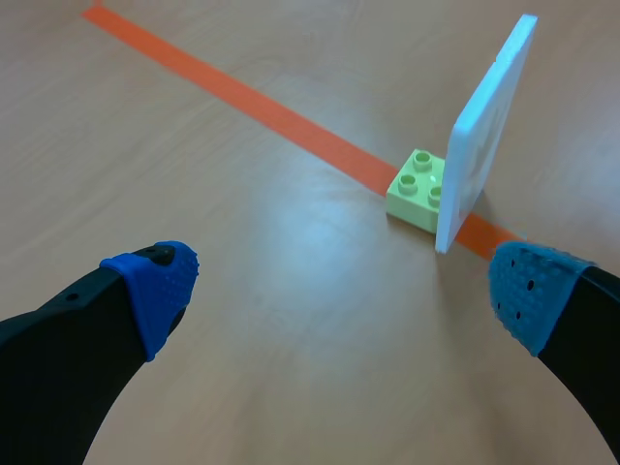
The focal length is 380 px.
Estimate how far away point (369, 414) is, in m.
0.157
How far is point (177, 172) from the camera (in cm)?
22.8
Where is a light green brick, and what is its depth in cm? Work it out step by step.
Pixel: (418, 190)
Opposite edges: (409, 222), (419, 149)
Apparent span = √((419 − 409)² + (222 − 149)²) = 74 px
Physical span ≈ 3.7 cm
Depth = focal length × physical span ÷ apparent span = 380 × 3.7 ÷ 74 = 19.0 cm
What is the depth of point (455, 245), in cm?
18.6
